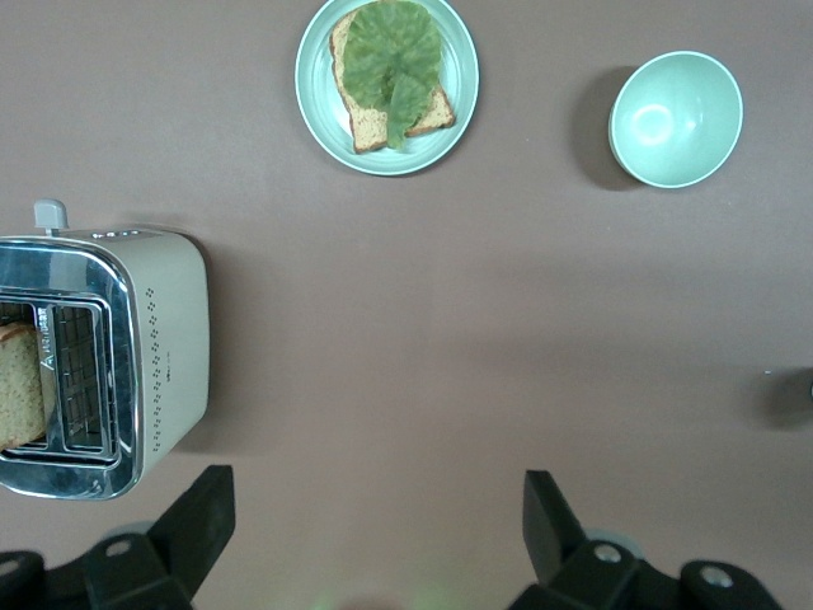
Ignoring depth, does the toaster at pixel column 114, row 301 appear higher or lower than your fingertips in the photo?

higher

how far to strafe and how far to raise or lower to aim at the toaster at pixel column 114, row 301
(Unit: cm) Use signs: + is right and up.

[-25, +5]

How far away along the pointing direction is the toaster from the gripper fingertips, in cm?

27

